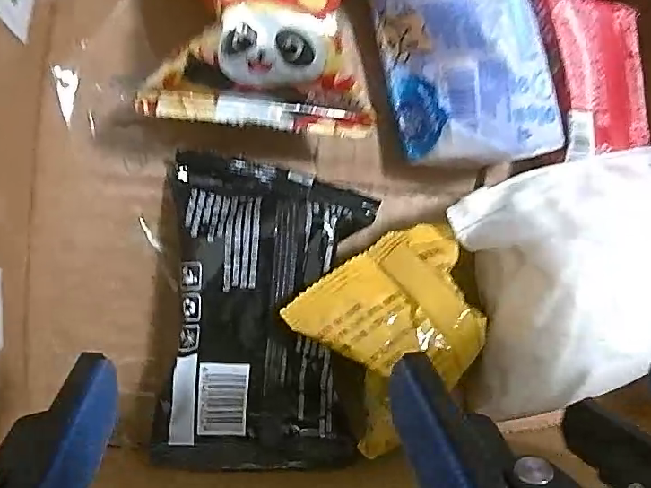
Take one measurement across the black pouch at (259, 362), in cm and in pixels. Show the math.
True size ≈ 12.1 cm
Edges: (251, 469), (276, 166)
Apparent size = √((276 - 251)² + (469 - 166)²) = 304 px
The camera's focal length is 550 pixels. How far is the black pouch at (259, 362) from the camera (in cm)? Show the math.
Distance = focal length × true size / apparent size = 550 × 12.1 / 304 = 21.9 cm
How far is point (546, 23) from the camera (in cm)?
21.7
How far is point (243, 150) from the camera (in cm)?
22.5
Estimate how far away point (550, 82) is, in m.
0.205
